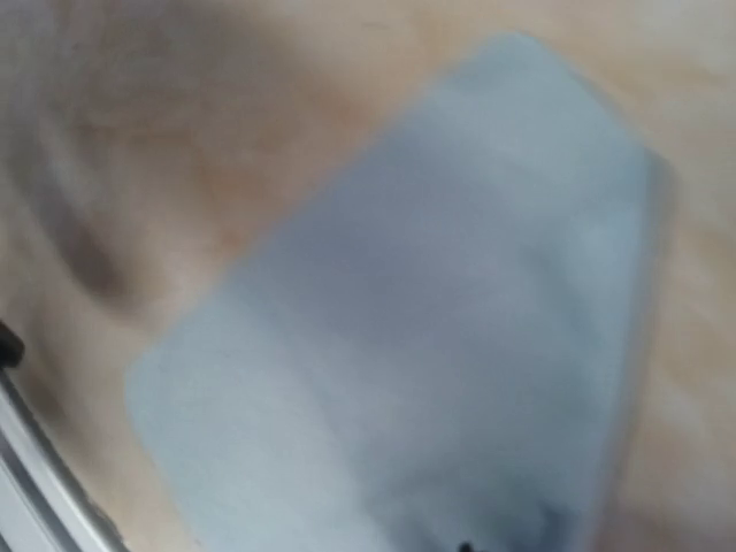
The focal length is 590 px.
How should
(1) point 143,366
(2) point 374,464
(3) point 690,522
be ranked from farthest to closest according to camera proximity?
(1) point 143,366 > (2) point 374,464 > (3) point 690,522

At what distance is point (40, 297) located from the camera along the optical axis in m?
0.17

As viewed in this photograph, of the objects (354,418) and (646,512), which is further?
(354,418)

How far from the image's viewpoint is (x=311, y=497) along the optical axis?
129 millimetres

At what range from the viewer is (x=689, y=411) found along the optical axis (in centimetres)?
10.1

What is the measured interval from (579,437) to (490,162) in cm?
5.8

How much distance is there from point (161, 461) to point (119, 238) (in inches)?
2.47

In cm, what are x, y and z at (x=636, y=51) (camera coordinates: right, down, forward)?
(5.6, -4.6, 10.9)

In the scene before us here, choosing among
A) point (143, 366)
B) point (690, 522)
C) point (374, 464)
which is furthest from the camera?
point (143, 366)

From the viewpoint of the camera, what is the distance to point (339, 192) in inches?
5.21

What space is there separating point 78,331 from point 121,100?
0.07m

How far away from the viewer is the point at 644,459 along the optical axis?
0.339 feet

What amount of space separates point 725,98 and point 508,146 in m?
0.04

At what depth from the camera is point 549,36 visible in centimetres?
11.6

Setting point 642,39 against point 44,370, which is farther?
point 44,370

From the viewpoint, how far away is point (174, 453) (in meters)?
0.14

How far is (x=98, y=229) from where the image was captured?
0.16 metres

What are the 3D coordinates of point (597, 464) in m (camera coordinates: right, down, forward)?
(0.046, 0.037, 0.107)

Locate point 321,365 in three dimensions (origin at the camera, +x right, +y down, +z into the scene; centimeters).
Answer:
(-0.9, 2.0, 13.1)

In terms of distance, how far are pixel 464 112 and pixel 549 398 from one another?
0.06 metres

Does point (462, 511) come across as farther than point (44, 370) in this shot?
No

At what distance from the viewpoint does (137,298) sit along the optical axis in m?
0.15

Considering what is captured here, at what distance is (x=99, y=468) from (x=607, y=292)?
142mm
